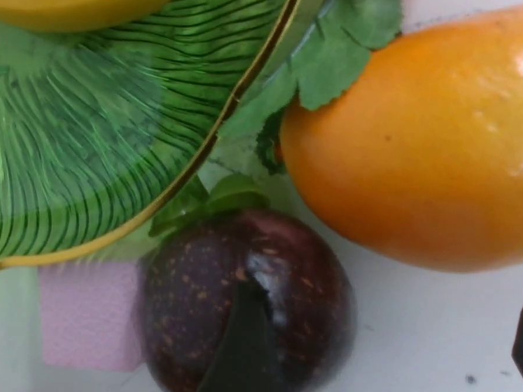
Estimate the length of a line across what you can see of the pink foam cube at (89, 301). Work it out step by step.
Physical size ≈ 3.5 cm
Edges: (89, 262), (91, 368)
Apparent size = √((91 − 89)² + (368 − 262)²) = 106 px
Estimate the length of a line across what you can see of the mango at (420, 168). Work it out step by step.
Physical size ≈ 5.8 cm
Edges: (420, 31), (420, 266)
Apparent size = 266 − 31 = 235 px
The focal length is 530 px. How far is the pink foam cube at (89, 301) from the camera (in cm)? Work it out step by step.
Distance = focal length × physical size ÷ apparent size = 530 × 3.5 ÷ 106 = 17.5 cm
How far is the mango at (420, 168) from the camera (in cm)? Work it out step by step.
Distance = focal length × physical size ÷ apparent size = 530 × 5.8 ÷ 235 = 13.1 cm
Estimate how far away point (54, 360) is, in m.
0.177
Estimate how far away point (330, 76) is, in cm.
13.4
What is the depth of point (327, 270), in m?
0.133
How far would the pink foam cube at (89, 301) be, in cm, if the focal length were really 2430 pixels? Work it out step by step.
Distance = focal length × physical size ÷ apparent size = 2430 × 3.5 ÷ 106 = 80.2 cm
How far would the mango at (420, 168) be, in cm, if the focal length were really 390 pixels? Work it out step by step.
Distance = focal length × physical size ÷ apparent size = 390 × 5.8 ÷ 235 = 9.6 cm
